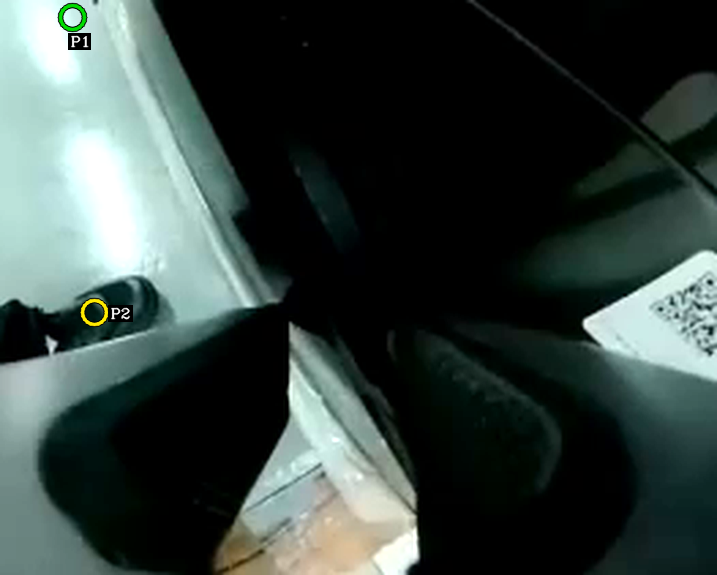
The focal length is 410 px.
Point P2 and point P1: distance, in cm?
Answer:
90.7
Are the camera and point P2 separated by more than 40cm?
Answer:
Yes.
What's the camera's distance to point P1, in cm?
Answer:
86.4
